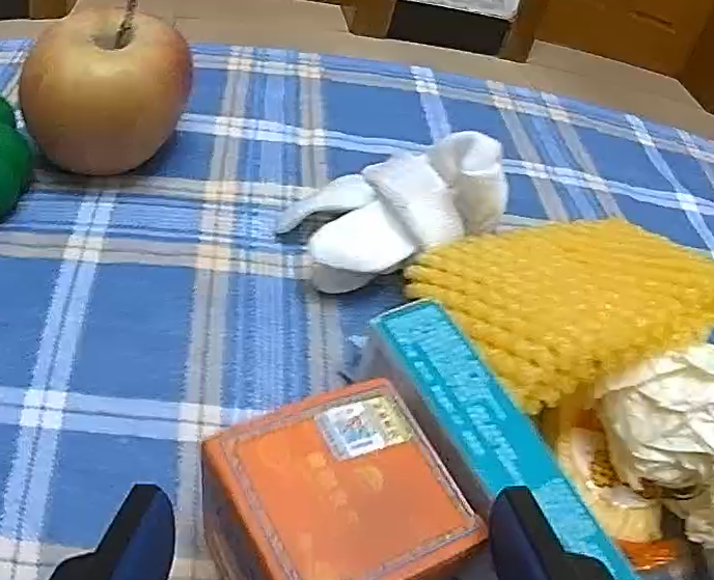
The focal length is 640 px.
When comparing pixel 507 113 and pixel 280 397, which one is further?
pixel 507 113

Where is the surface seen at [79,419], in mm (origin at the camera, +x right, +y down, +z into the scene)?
(-79, 36, 166)

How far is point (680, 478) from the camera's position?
148mm

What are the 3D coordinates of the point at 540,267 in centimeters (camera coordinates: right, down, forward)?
(5.2, -0.7, 17.6)

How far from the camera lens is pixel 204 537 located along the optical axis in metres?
0.151

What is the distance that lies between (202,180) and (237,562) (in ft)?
0.542

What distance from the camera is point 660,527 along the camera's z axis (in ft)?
0.529

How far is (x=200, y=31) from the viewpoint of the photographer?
1510 millimetres

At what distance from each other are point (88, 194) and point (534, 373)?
6.97 inches

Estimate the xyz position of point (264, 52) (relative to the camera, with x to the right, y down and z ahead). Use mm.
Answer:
(-51, -133, 338)

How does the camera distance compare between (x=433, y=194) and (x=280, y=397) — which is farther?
(x=433, y=194)

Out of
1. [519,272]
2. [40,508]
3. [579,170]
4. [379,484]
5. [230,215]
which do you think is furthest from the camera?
[579,170]

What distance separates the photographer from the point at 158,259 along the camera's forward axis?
0.703 feet

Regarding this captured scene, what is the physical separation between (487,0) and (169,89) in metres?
1.670

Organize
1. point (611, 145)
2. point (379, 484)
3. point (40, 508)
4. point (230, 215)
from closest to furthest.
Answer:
point (379, 484), point (40, 508), point (230, 215), point (611, 145)

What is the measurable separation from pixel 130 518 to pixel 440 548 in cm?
5.8

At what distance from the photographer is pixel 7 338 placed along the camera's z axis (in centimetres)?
17.8

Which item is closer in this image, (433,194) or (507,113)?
(433,194)

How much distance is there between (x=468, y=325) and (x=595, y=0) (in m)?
2.125

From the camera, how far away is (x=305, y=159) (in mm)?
272

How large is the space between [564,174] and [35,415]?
0.876 ft

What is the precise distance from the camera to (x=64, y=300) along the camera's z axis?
0.193 metres

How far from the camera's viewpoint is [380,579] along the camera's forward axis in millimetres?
109
